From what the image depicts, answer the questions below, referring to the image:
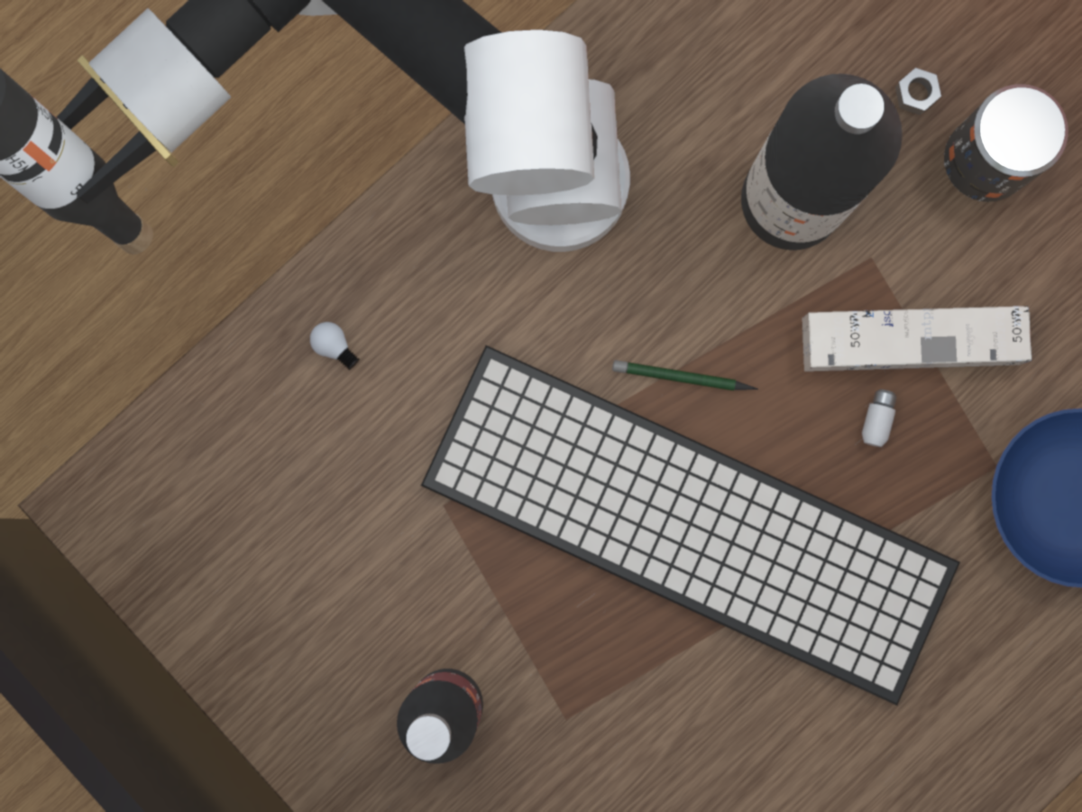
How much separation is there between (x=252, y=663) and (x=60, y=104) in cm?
118.4

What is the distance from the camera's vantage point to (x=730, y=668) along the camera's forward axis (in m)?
1.40

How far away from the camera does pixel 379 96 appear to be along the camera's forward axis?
231.0 cm

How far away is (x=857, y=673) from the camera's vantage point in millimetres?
1381

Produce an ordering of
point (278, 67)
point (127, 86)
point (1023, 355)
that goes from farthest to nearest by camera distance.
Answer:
point (278, 67)
point (1023, 355)
point (127, 86)

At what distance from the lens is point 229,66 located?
4.198 feet

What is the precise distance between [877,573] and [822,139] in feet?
1.33

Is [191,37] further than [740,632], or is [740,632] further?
[740,632]

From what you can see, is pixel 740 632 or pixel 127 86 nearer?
pixel 127 86

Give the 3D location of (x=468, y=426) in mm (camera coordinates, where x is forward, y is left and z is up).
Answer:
(1397, 60, -17)

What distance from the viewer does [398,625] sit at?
140.1 centimetres

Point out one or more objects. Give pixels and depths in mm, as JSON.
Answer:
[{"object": "bottle", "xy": [59, 170], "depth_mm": 1234}, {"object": "bulb", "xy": [332, 344], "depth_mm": 1393}]

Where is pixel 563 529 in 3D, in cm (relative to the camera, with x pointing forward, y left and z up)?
(139.3, -1.8, -10.2)

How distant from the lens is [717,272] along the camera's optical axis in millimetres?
1424

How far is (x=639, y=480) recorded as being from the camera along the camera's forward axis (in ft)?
4.57

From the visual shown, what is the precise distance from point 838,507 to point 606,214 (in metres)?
0.32

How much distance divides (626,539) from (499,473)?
0.389ft

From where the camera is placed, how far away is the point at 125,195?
2.30 meters
